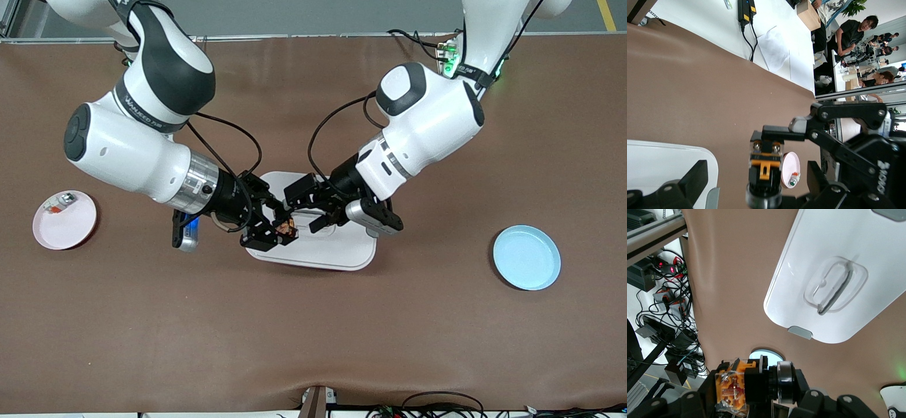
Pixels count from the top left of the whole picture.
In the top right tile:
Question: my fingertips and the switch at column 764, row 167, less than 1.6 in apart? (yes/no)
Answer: yes

